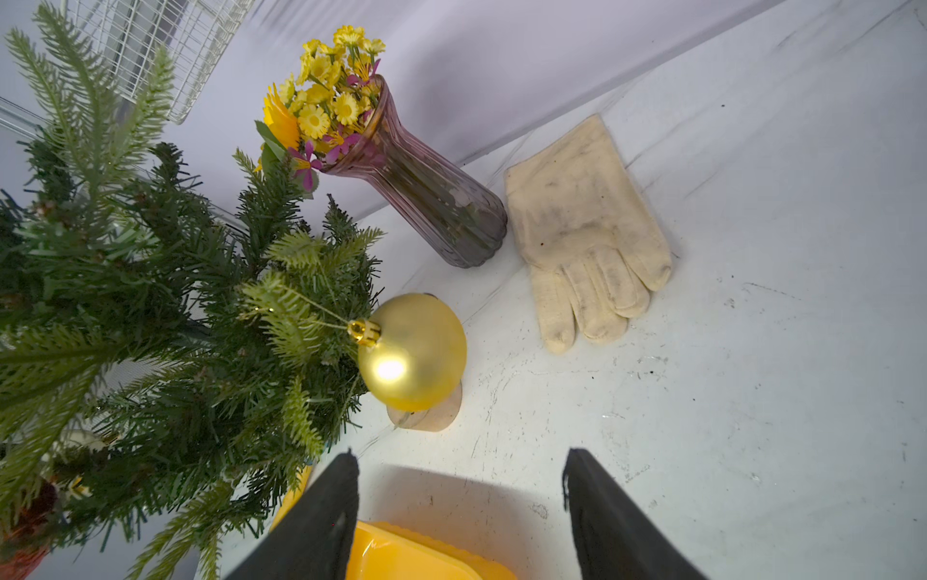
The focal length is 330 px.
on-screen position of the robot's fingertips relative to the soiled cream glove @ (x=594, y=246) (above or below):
below
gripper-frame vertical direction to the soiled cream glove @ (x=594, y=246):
down
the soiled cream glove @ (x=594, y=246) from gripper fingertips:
29 centimeters
